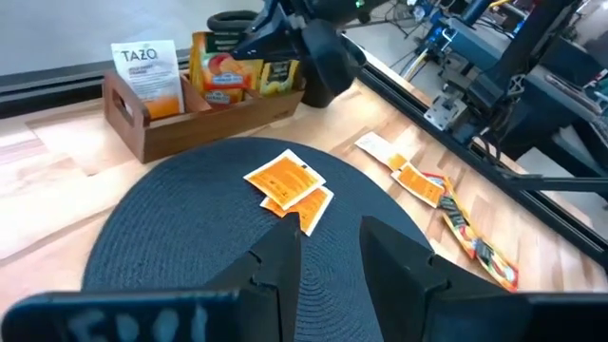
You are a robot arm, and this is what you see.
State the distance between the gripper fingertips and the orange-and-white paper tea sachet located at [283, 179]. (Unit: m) 0.262m.
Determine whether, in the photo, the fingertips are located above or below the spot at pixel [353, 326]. Above.
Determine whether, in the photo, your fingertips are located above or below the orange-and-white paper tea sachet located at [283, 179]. Below.
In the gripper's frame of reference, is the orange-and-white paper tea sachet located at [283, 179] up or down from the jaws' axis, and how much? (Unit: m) 0.076m down.
